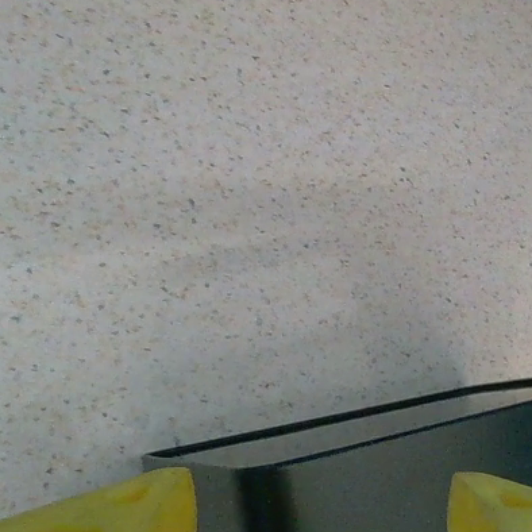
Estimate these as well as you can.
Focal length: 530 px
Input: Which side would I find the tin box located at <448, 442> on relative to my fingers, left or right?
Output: Right
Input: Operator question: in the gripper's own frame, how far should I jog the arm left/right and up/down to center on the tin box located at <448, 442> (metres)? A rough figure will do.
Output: Right 0.04 m, down 0.05 m
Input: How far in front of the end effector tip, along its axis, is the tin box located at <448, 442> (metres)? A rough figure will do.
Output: 0.07 m
